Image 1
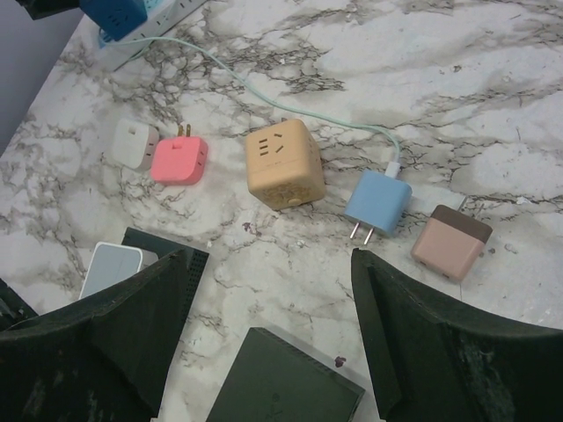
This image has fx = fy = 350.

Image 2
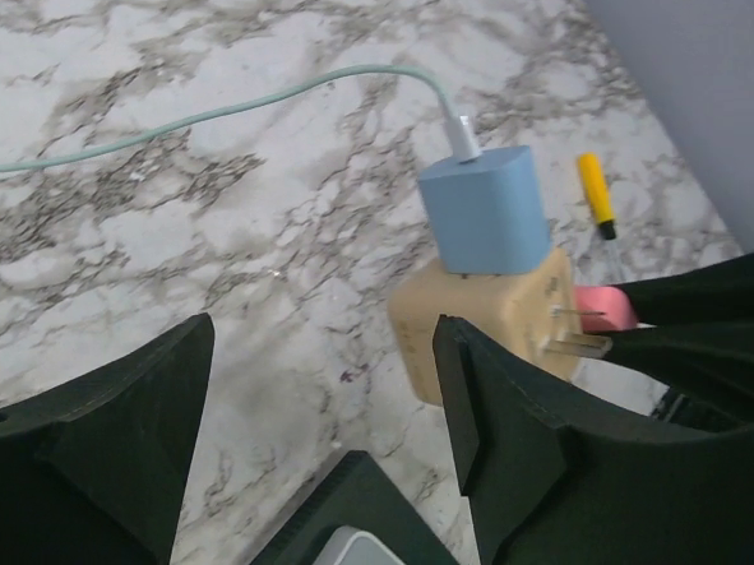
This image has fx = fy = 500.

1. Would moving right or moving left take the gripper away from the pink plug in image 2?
Left.
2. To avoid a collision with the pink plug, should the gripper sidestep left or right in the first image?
Right.
